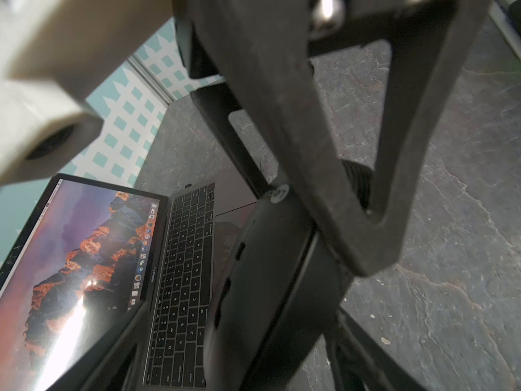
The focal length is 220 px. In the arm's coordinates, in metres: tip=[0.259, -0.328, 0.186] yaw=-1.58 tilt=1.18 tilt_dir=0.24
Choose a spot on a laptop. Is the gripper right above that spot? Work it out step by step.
Laptop: at (114, 250)
Spot straight below the gripper: (327, 340)
Gap right in the image ≈ -0.303 m
Gap up in the image ≈ 0.129 m
Image right, in the arm's axes = (cos(yaw), sin(yaw)) = (cos(-1.58), sin(-1.58)) = (-0.009, -1.000)
Image up, in the arm's axes = (-sin(yaw), cos(yaw)) = (1.000, -0.009)
Move = gap right × image right + gap up × image up = -0.303 × (-0.009, -1.000) + 0.129 × (1.000, -0.009) = (0.132, 0.302) m
Goal = tip + move = (0.259, -0.328) + (0.132, 0.302) = (0.391, -0.026) m
Length of the move = √(0.132² + 0.302²) = 0.330 m
Lined up (within 0.02 m)? 0.330 ≥ 0.02, so no
